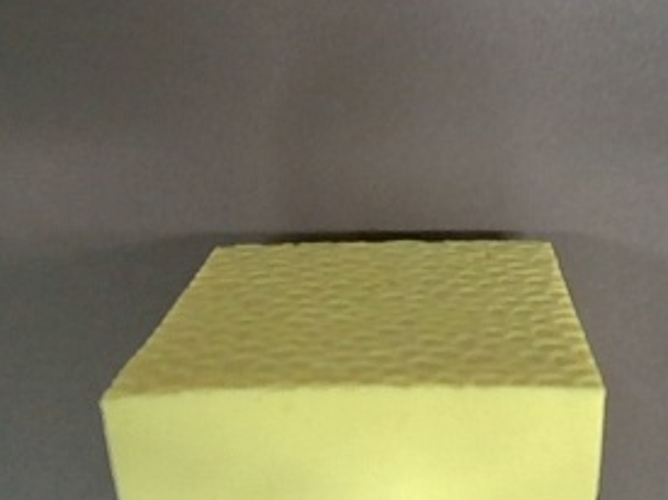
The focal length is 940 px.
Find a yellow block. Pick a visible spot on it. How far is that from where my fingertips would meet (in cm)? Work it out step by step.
Where the fingertips would meet: pixel (381, 491), depth ~ 16.4 cm
Yellow block: pixel (353, 430), depth ~ 11.4 cm
Forward = object depth - fingertip depth = 11.4 - 16.4 = -5.0 cm
Right of the fingertips ~ 0.0 cm
Down from the fingertips ~ -2.6 cm
Total distance = sqrt(forward**2 + right**2 + down**2) = sqrt((-5.0)**2 + 0.0**2 + (-2.6)**2) = 5.6 cm
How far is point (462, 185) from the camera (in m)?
0.179
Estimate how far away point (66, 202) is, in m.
0.182
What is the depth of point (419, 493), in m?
0.116
